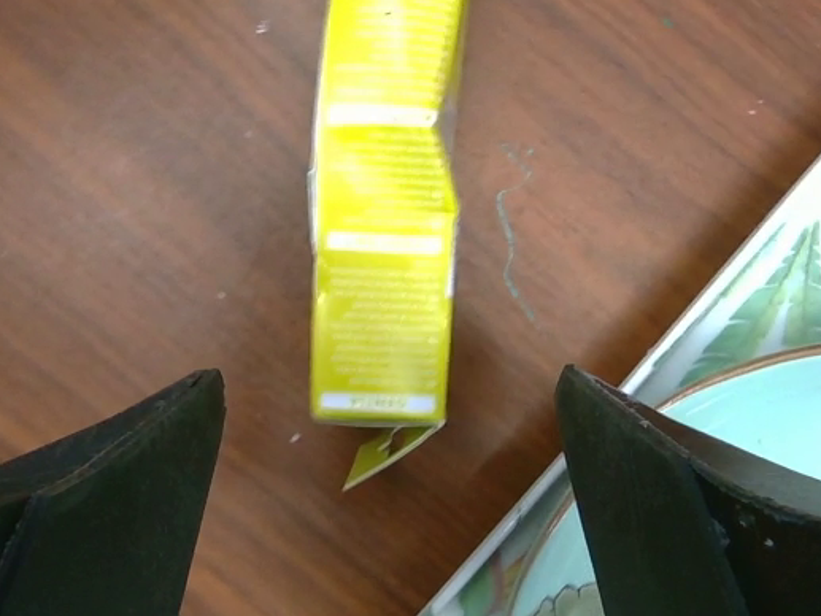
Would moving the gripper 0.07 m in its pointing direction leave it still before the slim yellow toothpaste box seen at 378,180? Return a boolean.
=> False
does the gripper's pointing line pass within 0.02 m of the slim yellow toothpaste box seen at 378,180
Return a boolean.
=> False
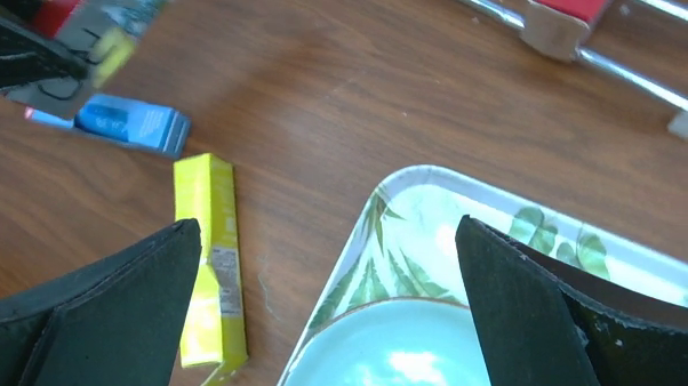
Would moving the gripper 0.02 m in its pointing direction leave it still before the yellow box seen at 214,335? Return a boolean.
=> True
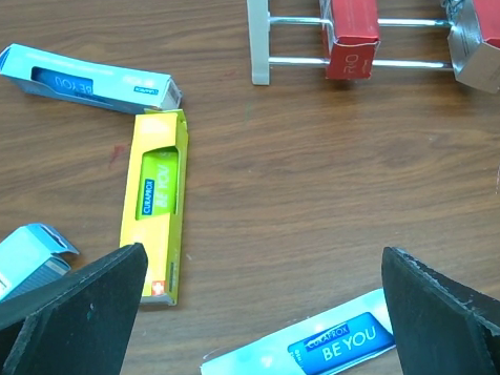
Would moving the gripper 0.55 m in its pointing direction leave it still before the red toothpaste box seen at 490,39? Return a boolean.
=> False
